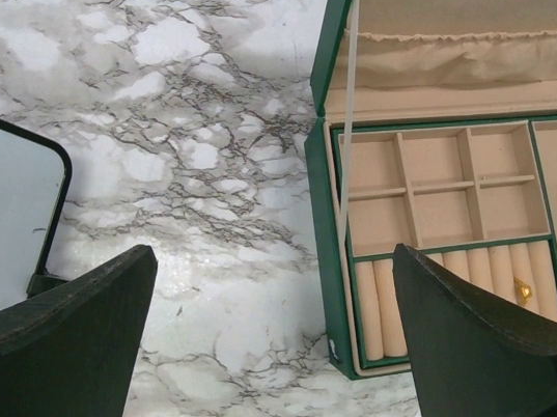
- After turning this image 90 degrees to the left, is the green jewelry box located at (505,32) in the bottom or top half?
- top
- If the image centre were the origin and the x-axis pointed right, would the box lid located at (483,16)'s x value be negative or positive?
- positive
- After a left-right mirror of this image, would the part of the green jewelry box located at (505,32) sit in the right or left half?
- left
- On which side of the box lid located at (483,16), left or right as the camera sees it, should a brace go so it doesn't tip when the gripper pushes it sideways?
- right
